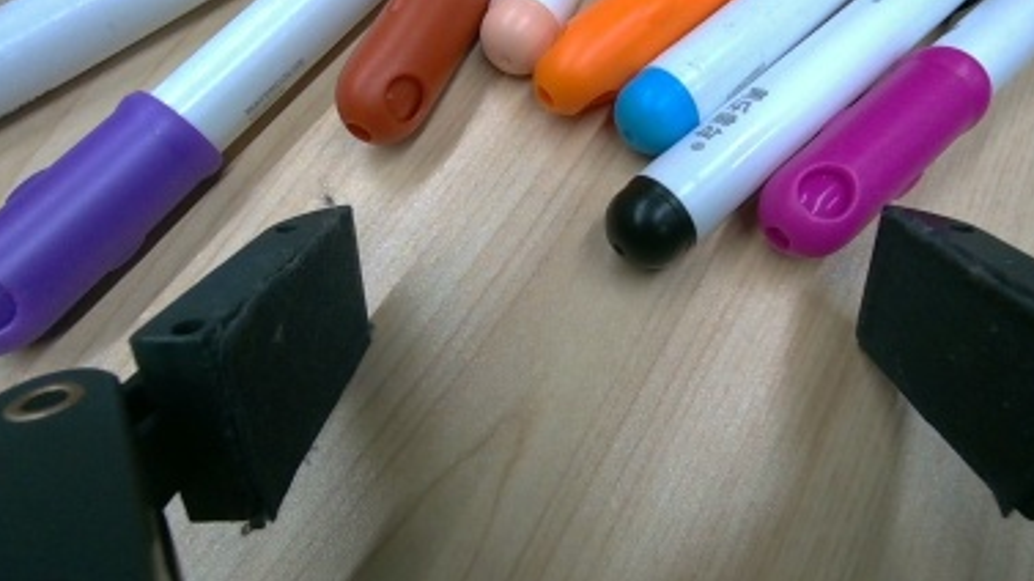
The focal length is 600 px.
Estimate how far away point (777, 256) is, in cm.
10.5
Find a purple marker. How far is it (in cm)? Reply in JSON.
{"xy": [100, 184], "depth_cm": 9.4}
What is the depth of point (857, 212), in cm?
9.2
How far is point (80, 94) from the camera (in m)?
0.118
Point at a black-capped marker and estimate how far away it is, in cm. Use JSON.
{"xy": [654, 220], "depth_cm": 9.3}
